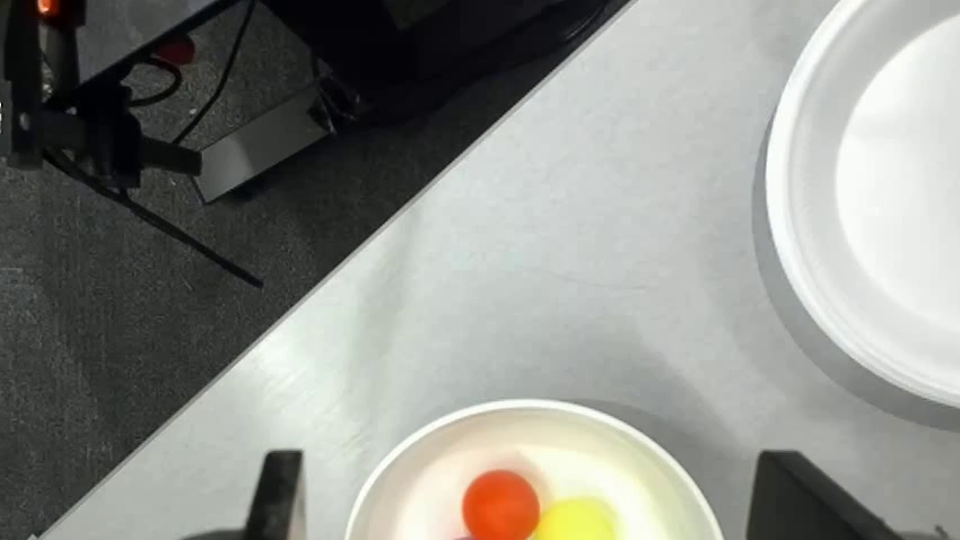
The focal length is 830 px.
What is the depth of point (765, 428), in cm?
42.2
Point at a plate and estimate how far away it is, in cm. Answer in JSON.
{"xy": [925, 147], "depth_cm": 38.6}
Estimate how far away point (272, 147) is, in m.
1.116
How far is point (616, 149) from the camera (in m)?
0.415
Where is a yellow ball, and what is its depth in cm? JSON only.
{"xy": [573, 531], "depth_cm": 40.7}
